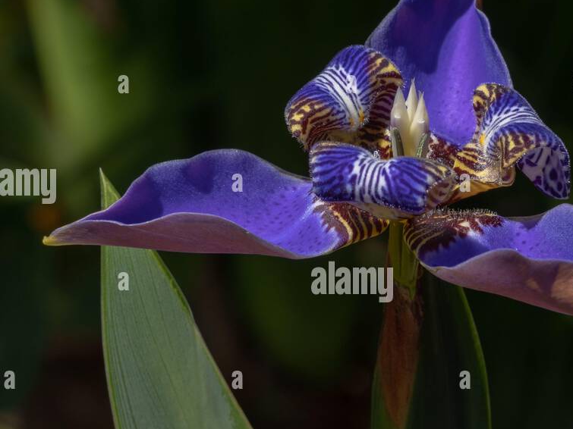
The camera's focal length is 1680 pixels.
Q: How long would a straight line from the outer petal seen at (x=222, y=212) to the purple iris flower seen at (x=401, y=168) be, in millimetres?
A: roughly 30 mm
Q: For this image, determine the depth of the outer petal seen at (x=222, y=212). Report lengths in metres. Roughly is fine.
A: roughly 0.25 m
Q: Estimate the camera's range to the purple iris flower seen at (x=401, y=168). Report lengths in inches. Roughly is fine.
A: roughly 10 in
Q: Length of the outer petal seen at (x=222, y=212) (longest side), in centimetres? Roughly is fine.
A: roughly 5 cm
